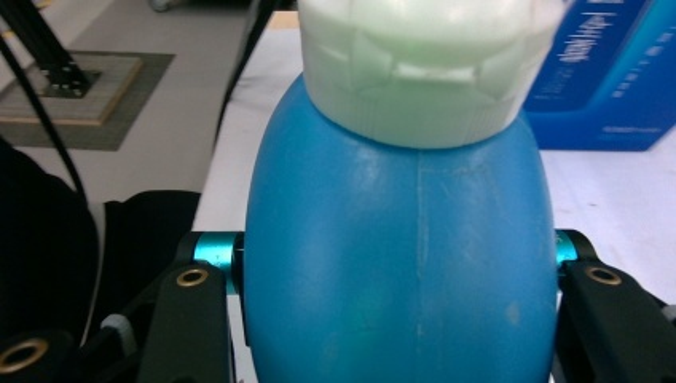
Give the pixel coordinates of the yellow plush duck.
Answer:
Can't see any yellow plush duck
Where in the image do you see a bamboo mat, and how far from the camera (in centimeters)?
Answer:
Bamboo mat not visible
Depth estimate for the spot at <59, 292>, please. (in centimeters) Just the number.
Answer:
31.2
